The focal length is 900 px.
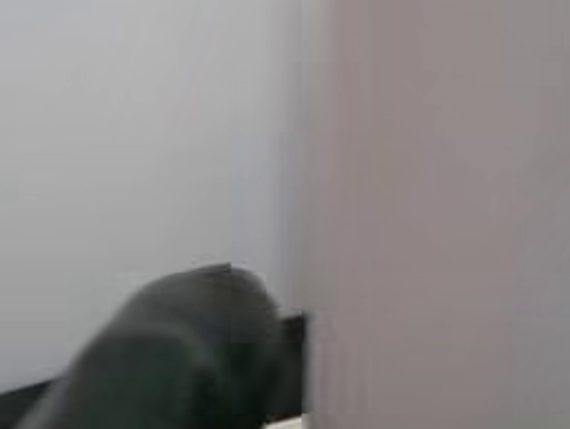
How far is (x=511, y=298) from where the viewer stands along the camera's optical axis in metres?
0.059

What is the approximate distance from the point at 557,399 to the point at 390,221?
1.7 centimetres

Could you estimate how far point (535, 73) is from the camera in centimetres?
5.5

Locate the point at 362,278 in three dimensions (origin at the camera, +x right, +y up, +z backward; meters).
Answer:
(0.006, -0.005, -0.065)

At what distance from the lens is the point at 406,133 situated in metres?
0.060

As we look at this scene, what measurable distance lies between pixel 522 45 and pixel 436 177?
1.0 centimetres

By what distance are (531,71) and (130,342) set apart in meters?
0.038

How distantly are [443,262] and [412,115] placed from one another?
1.0 centimetres

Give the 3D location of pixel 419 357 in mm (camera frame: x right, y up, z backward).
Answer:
(10, -10, -63)

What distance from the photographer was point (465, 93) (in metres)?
0.057

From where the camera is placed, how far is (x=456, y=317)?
6.1 cm

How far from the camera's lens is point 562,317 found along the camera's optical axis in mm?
58

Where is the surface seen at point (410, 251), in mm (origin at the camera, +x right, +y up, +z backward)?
(9, -3, -62)

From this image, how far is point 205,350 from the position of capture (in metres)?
0.072

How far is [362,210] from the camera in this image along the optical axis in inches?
2.54

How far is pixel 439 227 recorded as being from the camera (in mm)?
60
